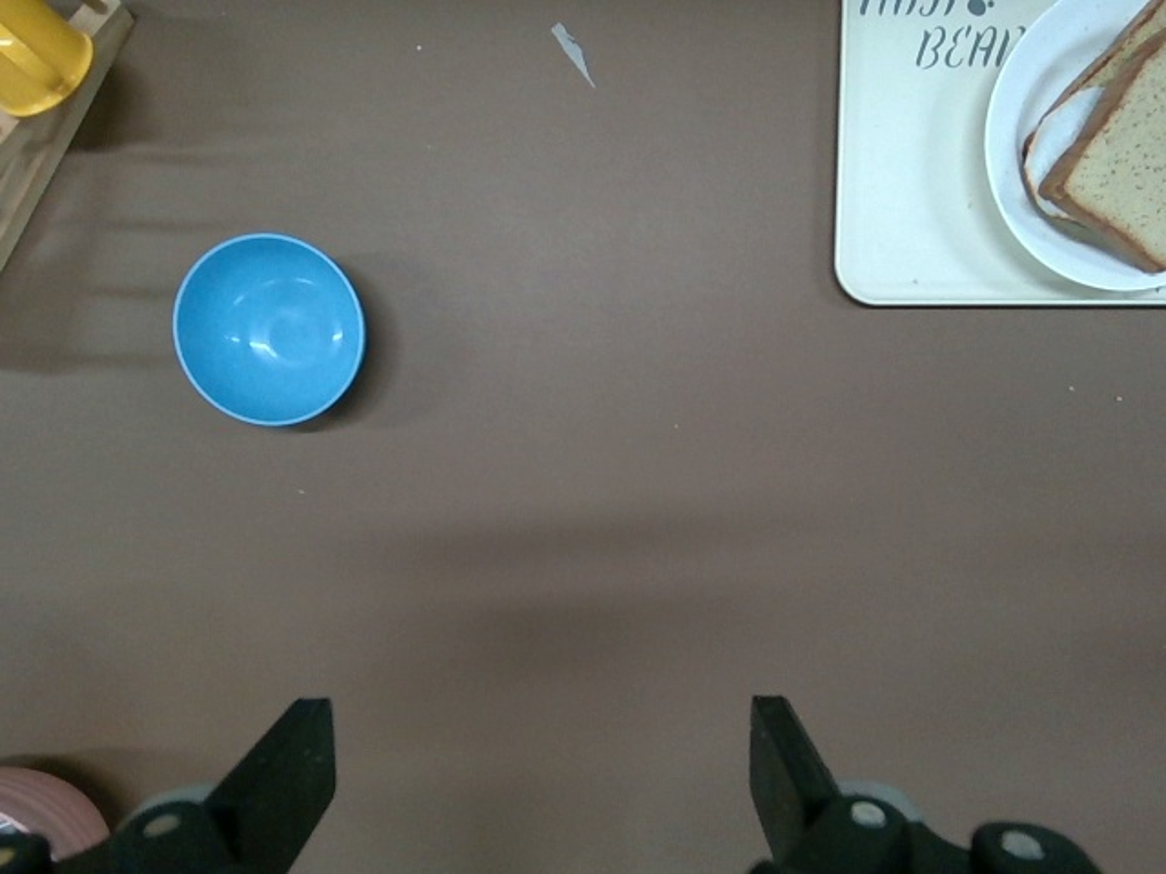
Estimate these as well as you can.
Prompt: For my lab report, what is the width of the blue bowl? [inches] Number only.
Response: 5.1

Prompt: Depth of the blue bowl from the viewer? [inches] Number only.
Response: 21.0

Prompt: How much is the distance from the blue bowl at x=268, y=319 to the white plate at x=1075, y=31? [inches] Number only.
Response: 25.1

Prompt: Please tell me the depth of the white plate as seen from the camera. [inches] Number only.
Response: 20.3

